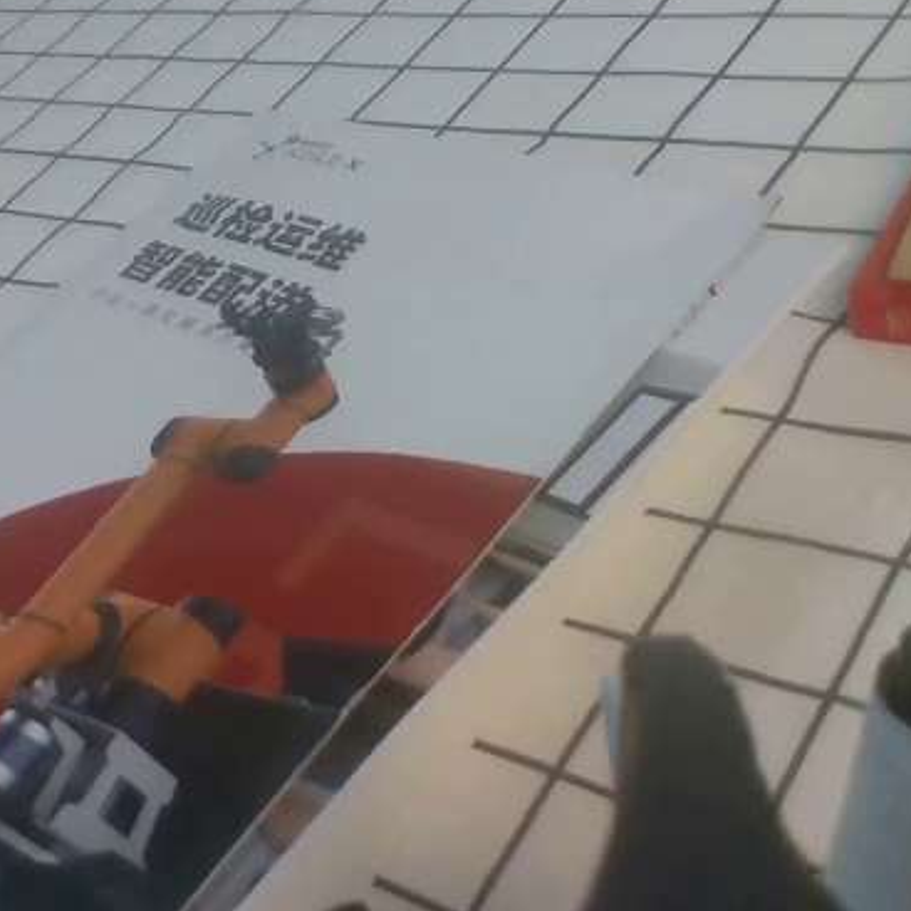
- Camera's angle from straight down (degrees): 51°
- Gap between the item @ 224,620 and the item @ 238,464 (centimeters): 4 cm
